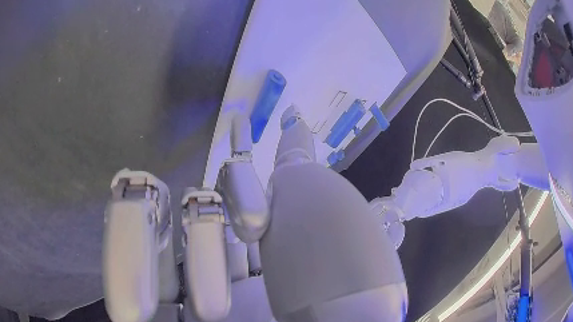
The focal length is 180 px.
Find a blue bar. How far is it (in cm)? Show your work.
Position in the image: (350, 118)
Opposite edges: (328, 144), (362, 103)
Span in the image = √((362 − 328)² + (144 − 103)²) = 53 px
True span ≈ 6.2 cm
Distance = focal length × true span ÷ span in the image = 180 × 6.2 ÷ 53 = 21.1 cm
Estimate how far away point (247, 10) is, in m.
0.080
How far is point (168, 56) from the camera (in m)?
0.073
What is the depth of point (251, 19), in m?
0.085
